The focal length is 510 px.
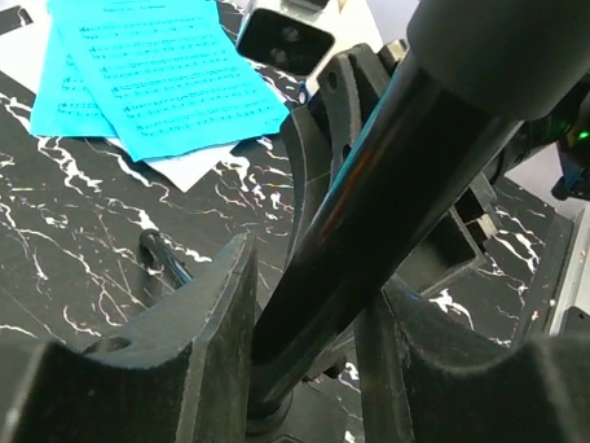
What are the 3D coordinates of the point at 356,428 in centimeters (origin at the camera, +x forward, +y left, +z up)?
(5.4, -0.7, -2.2)

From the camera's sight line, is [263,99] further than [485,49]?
Yes

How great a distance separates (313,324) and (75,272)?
0.38m

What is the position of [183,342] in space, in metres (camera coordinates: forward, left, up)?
(0.077, 0.016, -0.018)

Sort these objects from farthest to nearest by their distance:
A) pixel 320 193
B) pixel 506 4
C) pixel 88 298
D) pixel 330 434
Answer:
pixel 88 298 > pixel 320 193 > pixel 330 434 > pixel 506 4

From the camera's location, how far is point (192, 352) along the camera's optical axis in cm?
7.3

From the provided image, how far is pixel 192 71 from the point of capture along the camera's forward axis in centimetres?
63.2

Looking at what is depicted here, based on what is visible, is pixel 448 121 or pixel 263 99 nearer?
pixel 448 121

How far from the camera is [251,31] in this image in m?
0.24

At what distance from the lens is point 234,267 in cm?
11.6

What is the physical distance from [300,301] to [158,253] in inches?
15.18

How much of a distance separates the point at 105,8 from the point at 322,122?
550mm

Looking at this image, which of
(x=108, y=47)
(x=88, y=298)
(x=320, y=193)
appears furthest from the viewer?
(x=108, y=47)

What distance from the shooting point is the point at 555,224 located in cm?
65.3

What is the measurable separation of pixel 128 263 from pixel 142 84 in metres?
0.24

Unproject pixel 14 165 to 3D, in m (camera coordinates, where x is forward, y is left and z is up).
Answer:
(0.490, 0.269, 0.054)

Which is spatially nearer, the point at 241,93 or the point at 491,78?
the point at 491,78

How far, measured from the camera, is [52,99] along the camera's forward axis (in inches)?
21.60

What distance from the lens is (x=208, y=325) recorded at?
0.09 metres

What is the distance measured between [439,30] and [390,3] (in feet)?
2.16

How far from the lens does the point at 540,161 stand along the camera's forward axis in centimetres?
66.2

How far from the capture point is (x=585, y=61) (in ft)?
0.21

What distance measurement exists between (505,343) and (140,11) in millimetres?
611
